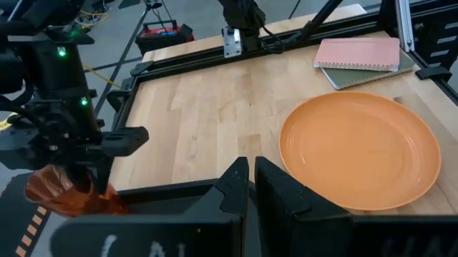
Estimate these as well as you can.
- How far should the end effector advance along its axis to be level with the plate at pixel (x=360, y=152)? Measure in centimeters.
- 29.6 centimeters along the approach axis.
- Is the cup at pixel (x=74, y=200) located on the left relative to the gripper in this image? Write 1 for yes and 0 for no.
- 1
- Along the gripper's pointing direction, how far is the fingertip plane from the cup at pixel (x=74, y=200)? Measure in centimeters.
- Close to 17.2 centimeters.
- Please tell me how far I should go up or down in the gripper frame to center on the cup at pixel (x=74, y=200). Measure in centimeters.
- For the arm to point straight at the cup at pixel (x=74, y=200), its up/down shift in the tool frame is 14.6 centimeters down.
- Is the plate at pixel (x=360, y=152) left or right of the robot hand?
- Right, no doubt.
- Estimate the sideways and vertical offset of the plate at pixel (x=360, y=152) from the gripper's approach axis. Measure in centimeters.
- The gripper should go 23.1 centimeters right and 12.9 centimeters down.
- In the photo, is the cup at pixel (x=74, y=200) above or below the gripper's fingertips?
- The cup at pixel (x=74, y=200) appears below the gripper's fingertips in the photo.
